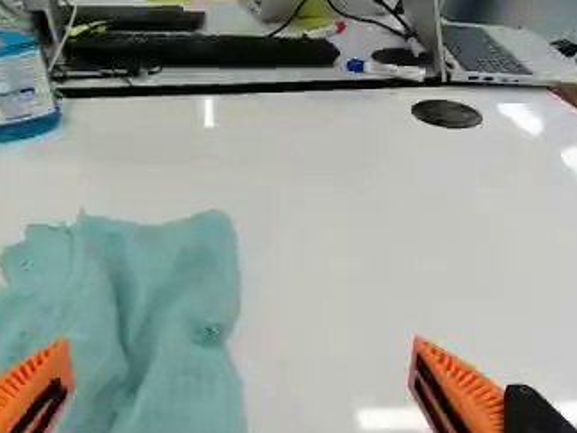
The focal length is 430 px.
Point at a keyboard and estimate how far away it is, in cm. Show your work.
Position in the image: (121, 50)
Endpoints: (66, 50), (337, 50)
Apparent size = 337 - 66 = 271 px
Physical size: about 43.7 cm
Distance = focal length * physical size / apparent size = 430 * 43.7 / 271 = 69.3 cm
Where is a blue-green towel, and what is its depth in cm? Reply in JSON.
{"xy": [141, 296], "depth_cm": 29.7}
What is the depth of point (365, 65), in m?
0.673
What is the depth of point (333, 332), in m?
0.304
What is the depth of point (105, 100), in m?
0.622
